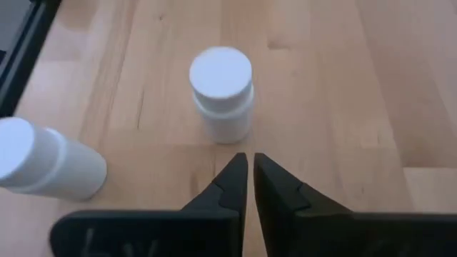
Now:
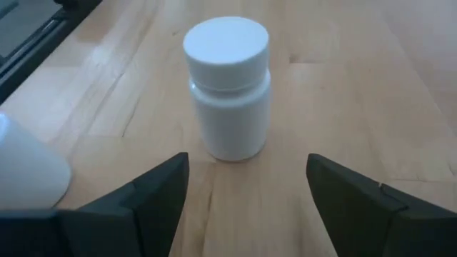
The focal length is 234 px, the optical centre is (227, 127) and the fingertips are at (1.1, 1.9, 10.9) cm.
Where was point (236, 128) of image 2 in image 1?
[230, 128]
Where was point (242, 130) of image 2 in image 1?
[234, 128]
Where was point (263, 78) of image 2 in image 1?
[247, 97]
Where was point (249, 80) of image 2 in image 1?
[238, 103]
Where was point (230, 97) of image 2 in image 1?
[224, 111]
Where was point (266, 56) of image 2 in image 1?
[250, 85]
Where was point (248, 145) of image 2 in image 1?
[238, 135]
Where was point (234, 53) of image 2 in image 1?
[227, 88]
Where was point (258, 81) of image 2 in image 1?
[244, 101]
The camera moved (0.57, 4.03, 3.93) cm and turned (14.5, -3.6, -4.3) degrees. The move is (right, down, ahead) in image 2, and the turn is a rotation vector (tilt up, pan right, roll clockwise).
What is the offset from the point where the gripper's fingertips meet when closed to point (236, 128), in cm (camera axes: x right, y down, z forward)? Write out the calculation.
In image 1: (230, 128)
Lens distortion: small
Without the rotation = (230, 128) rotated by (-14.5, 3.6, 4.3) degrees = (243, 189)
Parallax in y = 189 - 128 = 61 px
Pixels from centre = 189 - 127 = 62 px
Depth = (focal length · move down - pixels from centre · move ahead) / parallax = (234 · 4.03 - 62 · 3.93) / 61 = (943.02 - 243.66) / 61 = 699.36 / 61 = 11.5 cm
Right of the camera = (x - centre x) · depth / focal length = (236 - 227) · 11.5 / 234 = 0.4 cm
Down from the camera = (y - centre y) · depth / focal length = (128 - 127) · 11.5 / 234 = 0.0 cm
From the fingertips = (right, down, depth) - fingertips = (0.4, 0.0, 11.5) - (1.1, 1.9, 10.9) = (-0.7, -1.9, 0.6) cm
Between the fingers? maybe
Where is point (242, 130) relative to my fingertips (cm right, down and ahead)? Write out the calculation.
In image 1: (234, 128)
Lens distortion: small
Without the rotation = (234, 128) rotated by (-14.5, 3.6, 4.3) degrees = (247, 190)
Parallax in y = 190 - 130 = 60 px
Pixels from centre = 190 - 127 = 63 px
Depth = (focal length · move down - pixels from centre · move ahead) / parallax = (234 · 4.03 - 63 · 3.93) / 60 = (943.02 - 247.59) / 60 = 695.43 / 60 = 11.6 cm
Right of the camera = (x - centre x) · depth / focal length = (242 - 227) · 11.6 / 234 = 0.7 cm
Down from the camera = (y - centre y) · depth / focal length = (130 - 127) · 11.6 / 234 = 0.1 cm
From the fingertips = (right, down, depth) - fingertips = (0.7, 0.1, 11.6) - (1.1, 1.9, 10.9) = (-0.4, -1.8, 0.7) cm
Between the fingers? maybe
